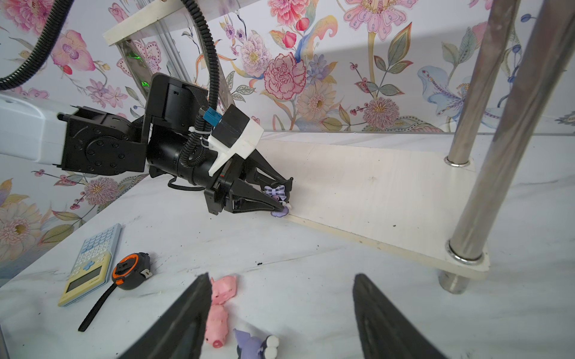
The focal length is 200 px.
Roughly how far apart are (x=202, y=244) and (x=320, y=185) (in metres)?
0.260

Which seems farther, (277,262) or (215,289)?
(277,262)

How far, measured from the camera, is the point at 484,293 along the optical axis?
238 millimetres

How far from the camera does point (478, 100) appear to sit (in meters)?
0.261

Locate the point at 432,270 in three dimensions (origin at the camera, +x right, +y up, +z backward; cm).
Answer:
(20.5, -12.8, -27.0)

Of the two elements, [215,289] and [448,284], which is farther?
[215,289]

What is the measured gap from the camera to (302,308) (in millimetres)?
276

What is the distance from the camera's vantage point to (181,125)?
25.6cm

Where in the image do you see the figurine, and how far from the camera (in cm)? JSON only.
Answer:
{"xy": [278, 192], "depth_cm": 28.5}

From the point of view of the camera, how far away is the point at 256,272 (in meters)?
0.333

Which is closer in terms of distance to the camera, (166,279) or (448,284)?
(448,284)

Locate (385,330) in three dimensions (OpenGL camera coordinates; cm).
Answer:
(3.5, -5.0, -6.7)

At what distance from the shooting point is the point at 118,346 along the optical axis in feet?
0.977

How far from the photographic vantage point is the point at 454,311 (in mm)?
233

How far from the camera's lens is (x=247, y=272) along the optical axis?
0.337m

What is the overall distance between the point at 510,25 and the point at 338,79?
0.384m

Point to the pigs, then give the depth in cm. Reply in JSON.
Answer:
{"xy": [222, 290], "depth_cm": 29.7}

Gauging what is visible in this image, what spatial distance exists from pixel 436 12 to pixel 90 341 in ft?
2.749

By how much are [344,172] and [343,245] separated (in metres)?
0.117
